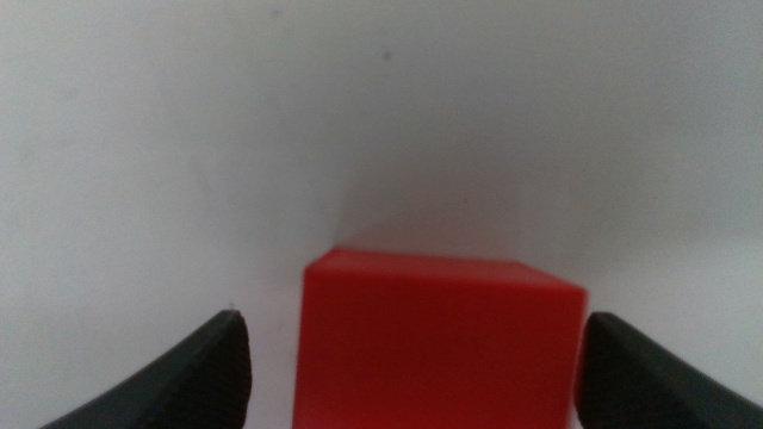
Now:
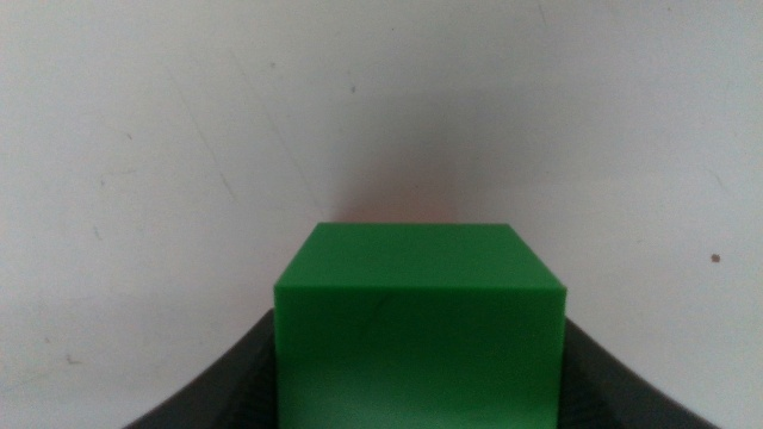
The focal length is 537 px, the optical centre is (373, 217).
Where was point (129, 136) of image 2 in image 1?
[86, 84]
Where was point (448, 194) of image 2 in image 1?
[523, 210]
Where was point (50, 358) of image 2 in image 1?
out of view
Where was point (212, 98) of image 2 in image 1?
[207, 44]
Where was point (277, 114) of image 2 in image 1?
[294, 75]
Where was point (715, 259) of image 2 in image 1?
out of view
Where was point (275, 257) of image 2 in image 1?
[269, 275]
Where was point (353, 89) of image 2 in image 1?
[403, 51]
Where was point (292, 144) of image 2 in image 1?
[310, 118]
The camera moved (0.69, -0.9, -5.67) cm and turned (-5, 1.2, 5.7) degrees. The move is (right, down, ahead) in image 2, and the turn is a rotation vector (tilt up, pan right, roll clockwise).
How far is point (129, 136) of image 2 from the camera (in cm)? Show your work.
In image 1: (86, 84)
Lens distortion: small
With the camera's turn undone = (86, 84) rotated by (5, -1.2, -5.7) degrees = (50, 62)
Shift in x = 50 - 129 = -79 px
Pixels from centre = 50 - 373 = -323 px
Depth = (focal length * move right - pixels from centre * move ahead) / shift = (537 * 0.69 - (-323) * (-5.67)) / (-79) = (370.53 - 1831.41) / (-79) = -1460.88 / (-79) = 18.5 cm
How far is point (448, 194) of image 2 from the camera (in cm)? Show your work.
In image 1: (523, 210)
Lens distortion: small
With the camera's turn undone = (523, 210) rotated by (5, -1.2, -5.7) degrees = (508, 149)
Shift in x = 508 - 448 = 60 px
Pixels from centre = 508 - 373 = 135 px
Depth = (focal length * move right - pixels from centre * move ahead) / shift = (537 * 0.69 - 135 * (-5.67)) / 60 = (370.53 - (-765.45)) / 60 = 1135.98 / 60 = 18.9 cm
